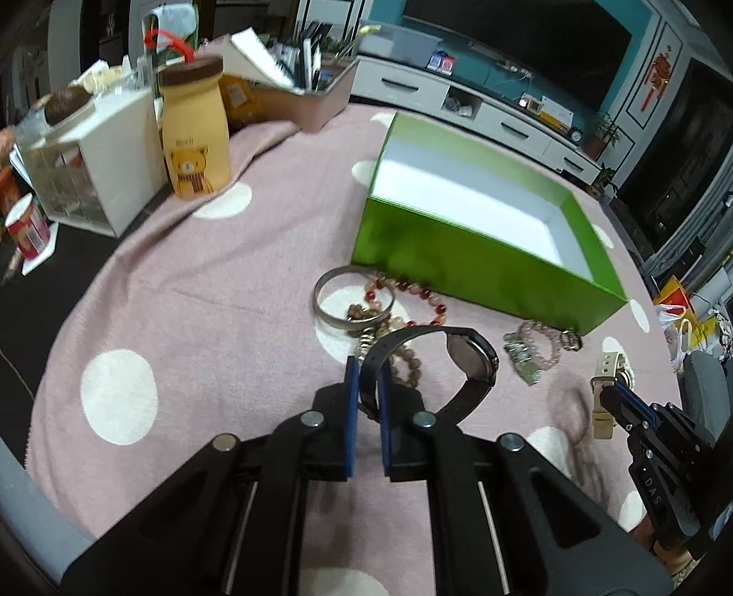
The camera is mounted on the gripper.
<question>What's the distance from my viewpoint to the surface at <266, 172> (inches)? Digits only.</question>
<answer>11.2</answer>
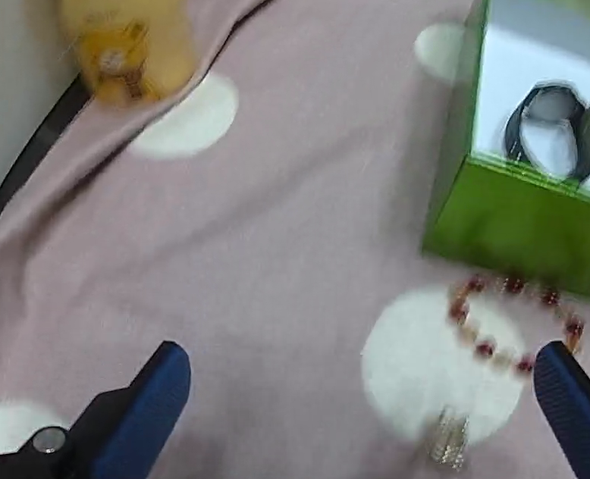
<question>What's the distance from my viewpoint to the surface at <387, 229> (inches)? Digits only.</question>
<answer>8.6</answer>
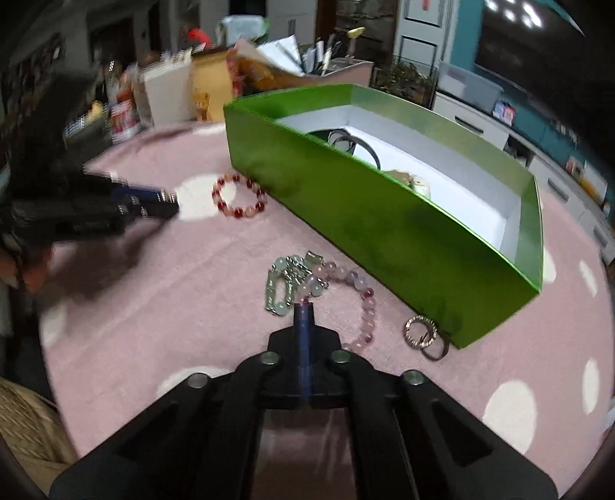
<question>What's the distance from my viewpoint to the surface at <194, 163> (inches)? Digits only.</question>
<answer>9.9</answer>
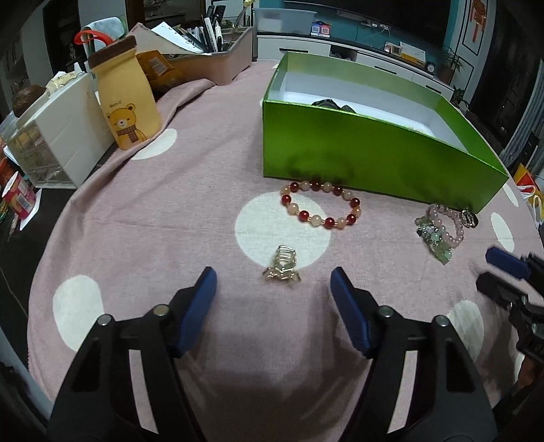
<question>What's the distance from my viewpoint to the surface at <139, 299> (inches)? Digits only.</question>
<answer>4.6</answer>
